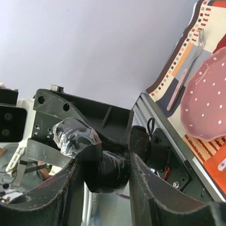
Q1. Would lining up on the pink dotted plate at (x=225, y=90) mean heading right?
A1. yes

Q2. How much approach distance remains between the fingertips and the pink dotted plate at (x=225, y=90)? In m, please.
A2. roughly 0.246 m

